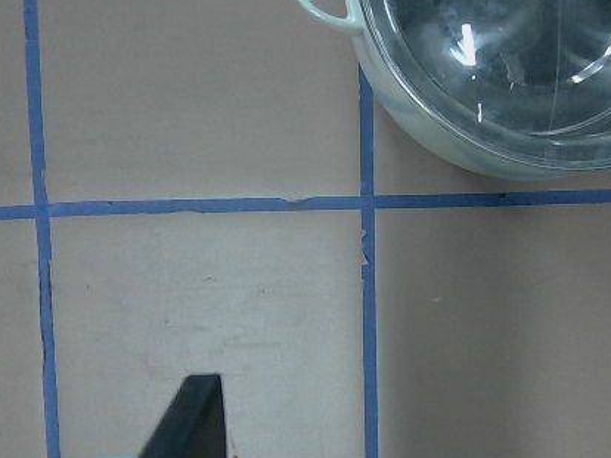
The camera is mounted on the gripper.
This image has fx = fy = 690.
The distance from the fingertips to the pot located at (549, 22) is 0.298 metres.
